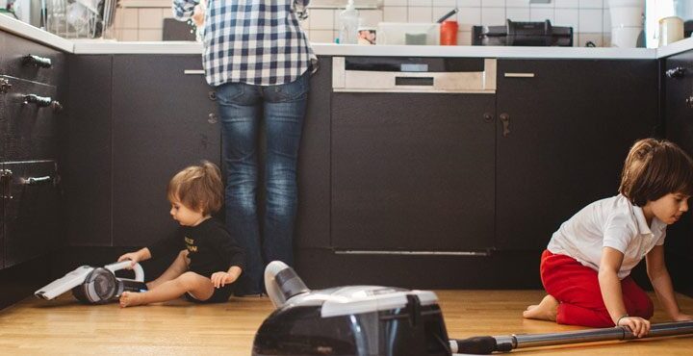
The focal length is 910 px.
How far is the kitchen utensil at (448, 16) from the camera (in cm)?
363.5
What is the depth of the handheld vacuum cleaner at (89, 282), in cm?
281.2
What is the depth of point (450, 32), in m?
3.818
